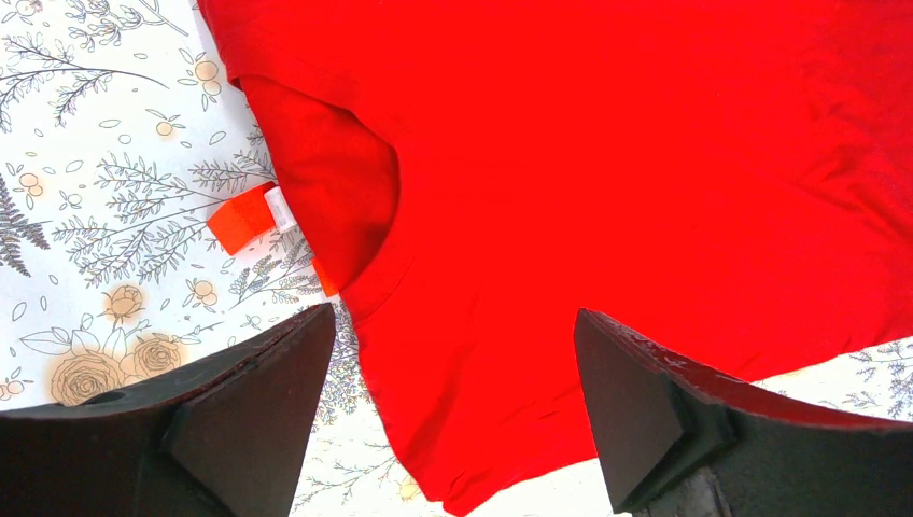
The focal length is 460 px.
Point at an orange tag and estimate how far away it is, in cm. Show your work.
Location: (239, 221)
Edges: (236, 197), (261, 234)
Size in the image = √((261 - 236)² + (234 - 197)²) = 45 px
Actual size ≈ 2.5 cm
Depth = focal length × actual size / size in the image = 460 × 2.5 / 45 = 25.6 cm
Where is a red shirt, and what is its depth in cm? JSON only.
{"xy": [655, 150], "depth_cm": 32.9}
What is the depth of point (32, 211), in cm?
26.3
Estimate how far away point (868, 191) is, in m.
0.368
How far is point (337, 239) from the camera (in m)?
0.271
